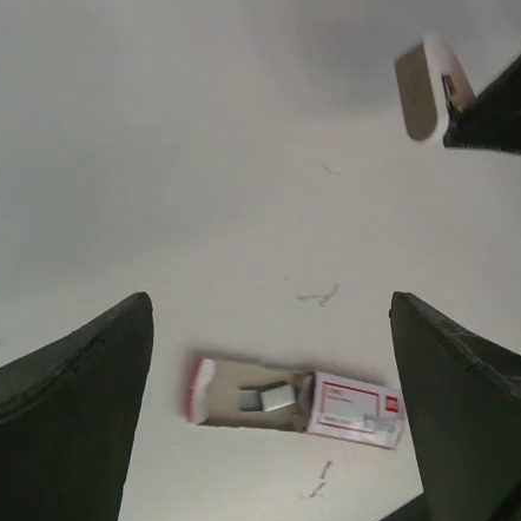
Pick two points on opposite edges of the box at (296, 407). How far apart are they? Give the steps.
Actual size ≈ 3.7 cm
Endpoints: (293, 432), (301, 371)
Size in the image = √((301 - 293)² + (432 - 371)²) = 62 px
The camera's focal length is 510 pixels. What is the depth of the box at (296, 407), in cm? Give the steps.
Depth = focal length · actual size / size in the image = 510 · 3.7 / 62 = 30.4 cm
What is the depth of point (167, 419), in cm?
29.3
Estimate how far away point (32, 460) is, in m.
0.077
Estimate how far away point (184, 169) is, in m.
0.331
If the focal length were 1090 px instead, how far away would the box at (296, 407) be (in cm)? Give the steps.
Depth = focal length · actual size / size in the image = 1090 · 3.7 / 62 = 65.0 cm
